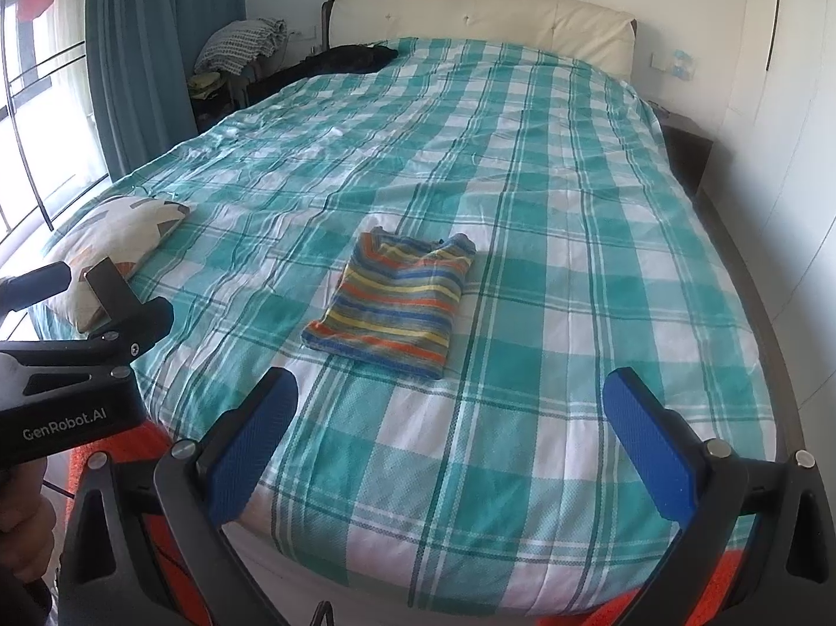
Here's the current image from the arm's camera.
How wide should I open the fingers to get around the small knitted striped garment at (399,293) in centimeters? Roughly is fine. Leave out the unit.
Answer:
17
how far is the cream headboard at (598,35) from the teal checked bedspread at (483,489) in real life
[centimeters] Roughly is fine. Leave out the unit.
Answer:
178
distance camera the small knitted striped garment at (399,293)
[centimeters] Roughly is fine. Leave out the unit.
Answer:
49
If you stretched a string from the patterned pillow at (147,226) straight to the small knitted striped garment at (399,293), how long would it be in centimeters? Roughly is fine. Leave out the unit.
Answer:
58
